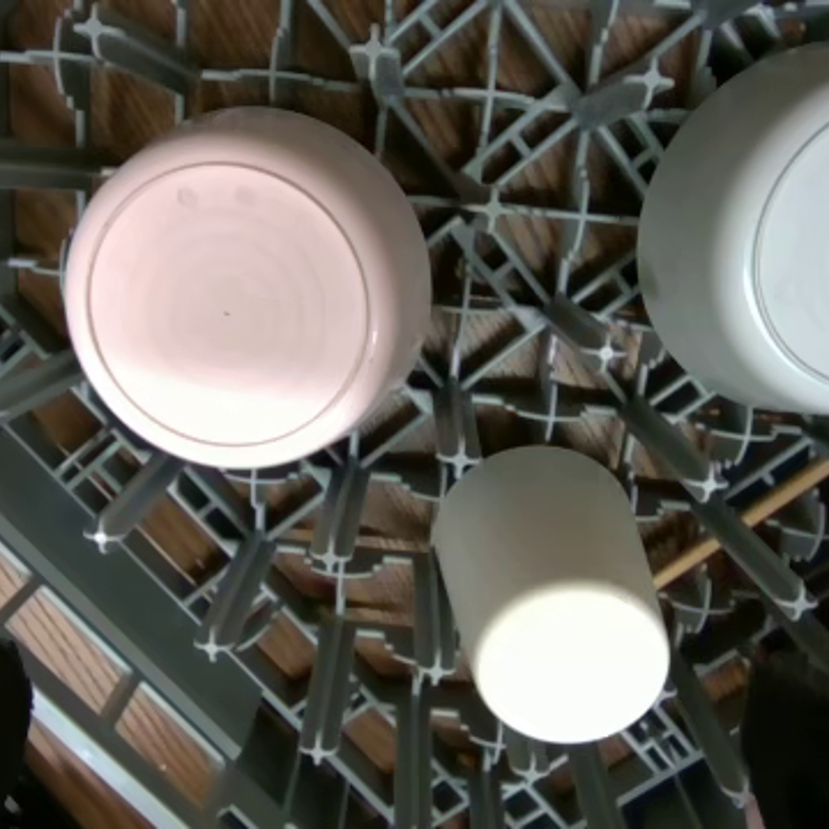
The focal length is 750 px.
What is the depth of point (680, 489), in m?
0.307
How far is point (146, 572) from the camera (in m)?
0.320
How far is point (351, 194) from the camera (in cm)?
20.5
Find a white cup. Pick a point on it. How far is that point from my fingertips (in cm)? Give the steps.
Where the fingertips would meet: at (382, 681), depth ≈ 9.5 cm
White cup: at (537, 544), depth ≈ 22.4 cm
Ahead = object depth − fingertip depth = 22.4 − 9.5 = 12.9 cm
Right of the fingertips ≈ 4.5 cm
Down from the fingertips ≈ 0.5 cm
Straight-line distance = √(ahead² + right² + down²) = √(12.9² + 4.5² + 0.5²) = 13.7 cm
